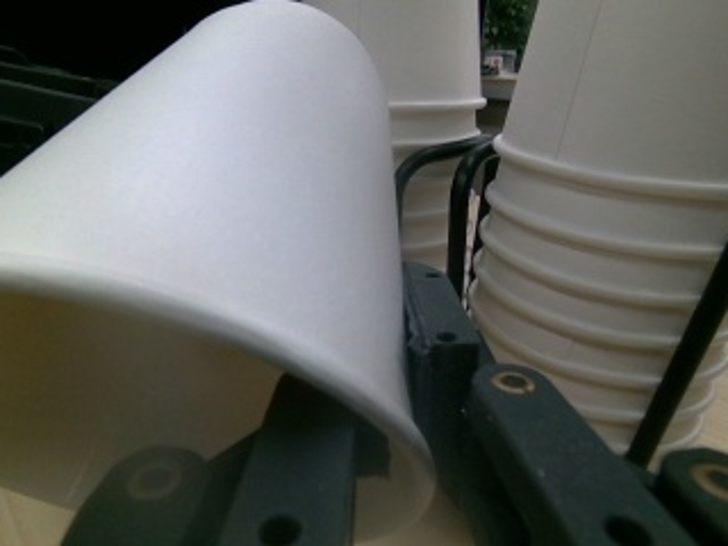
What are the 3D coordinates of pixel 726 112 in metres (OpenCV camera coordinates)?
(0.089, -0.039, 0.124)

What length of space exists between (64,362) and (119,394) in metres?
0.01

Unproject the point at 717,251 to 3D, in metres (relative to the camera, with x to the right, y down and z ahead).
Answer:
(0.093, -0.006, 0.133)

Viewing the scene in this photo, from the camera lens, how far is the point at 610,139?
13.2 cm

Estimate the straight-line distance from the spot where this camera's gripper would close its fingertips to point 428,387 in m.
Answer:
0.04

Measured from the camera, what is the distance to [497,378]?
0.226ft

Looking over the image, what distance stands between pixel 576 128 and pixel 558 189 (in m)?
0.02

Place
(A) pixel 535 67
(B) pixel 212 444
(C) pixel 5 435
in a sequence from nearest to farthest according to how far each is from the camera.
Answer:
(C) pixel 5 435
(B) pixel 212 444
(A) pixel 535 67

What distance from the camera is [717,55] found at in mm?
120

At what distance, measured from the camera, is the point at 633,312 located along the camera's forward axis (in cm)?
14.3

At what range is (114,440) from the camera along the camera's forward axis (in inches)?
4.43

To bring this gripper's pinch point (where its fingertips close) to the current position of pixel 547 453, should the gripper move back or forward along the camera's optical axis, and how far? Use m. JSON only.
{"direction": "back", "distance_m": 0.058}

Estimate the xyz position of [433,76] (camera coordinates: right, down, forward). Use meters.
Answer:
(0.026, -0.075, 0.190)

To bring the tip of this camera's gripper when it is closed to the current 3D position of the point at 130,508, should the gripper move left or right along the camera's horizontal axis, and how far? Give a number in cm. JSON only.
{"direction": "left", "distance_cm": 2.7}

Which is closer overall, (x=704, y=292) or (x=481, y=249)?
(x=704, y=292)

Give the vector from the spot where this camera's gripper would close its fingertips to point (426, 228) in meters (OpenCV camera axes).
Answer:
(0.022, -0.025, 0.097)

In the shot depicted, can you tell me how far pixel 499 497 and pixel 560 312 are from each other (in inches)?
3.88

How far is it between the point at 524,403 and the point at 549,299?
3.85 inches

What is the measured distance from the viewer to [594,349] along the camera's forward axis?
5.94 inches

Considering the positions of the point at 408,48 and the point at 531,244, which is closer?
the point at 531,244

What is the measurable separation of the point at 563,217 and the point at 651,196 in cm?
2.3

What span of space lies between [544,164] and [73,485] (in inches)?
5.63

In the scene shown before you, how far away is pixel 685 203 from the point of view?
0.429 ft

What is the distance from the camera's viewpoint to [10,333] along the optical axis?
0.311 feet

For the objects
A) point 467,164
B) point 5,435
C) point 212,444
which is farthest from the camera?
point 467,164

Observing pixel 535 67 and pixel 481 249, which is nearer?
pixel 535 67

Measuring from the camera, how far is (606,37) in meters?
0.13
